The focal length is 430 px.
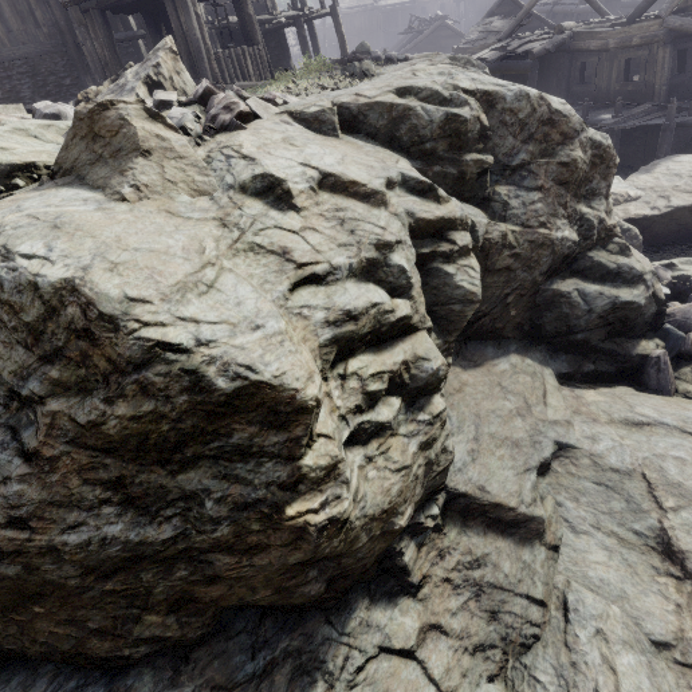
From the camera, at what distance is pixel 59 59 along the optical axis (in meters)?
16.5

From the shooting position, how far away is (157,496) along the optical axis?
3008mm

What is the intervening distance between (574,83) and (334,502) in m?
24.6

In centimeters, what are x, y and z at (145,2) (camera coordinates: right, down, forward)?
(-572, -984, 1170)

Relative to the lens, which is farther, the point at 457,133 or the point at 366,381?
the point at 457,133

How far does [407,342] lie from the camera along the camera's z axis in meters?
4.59

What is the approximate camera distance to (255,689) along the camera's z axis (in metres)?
4.07

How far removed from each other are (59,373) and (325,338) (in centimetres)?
189

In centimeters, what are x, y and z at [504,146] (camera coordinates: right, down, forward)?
(276, -346, 716)

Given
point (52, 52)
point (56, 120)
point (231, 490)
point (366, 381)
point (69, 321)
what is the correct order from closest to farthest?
1. point (69, 321)
2. point (231, 490)
3. point (366, 381)
4. point (56, 120)
5. point (52, 52)

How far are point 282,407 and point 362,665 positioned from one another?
3.15 meters

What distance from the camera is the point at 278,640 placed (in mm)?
4355

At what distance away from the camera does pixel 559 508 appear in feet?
19.5

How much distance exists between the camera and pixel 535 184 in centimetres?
713

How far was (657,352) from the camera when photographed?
27.3 feet

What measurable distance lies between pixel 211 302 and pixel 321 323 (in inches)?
40.3

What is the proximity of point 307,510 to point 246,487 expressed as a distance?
477mm

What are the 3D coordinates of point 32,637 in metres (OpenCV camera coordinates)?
(-2.50, 2.31, 3.66)

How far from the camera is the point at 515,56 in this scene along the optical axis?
883 inches

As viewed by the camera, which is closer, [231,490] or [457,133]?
[231,490]

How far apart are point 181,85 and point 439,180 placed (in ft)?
19.4

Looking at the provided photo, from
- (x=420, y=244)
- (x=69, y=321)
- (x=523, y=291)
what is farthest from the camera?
(x=523, y=291)

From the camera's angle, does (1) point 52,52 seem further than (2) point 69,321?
Yes
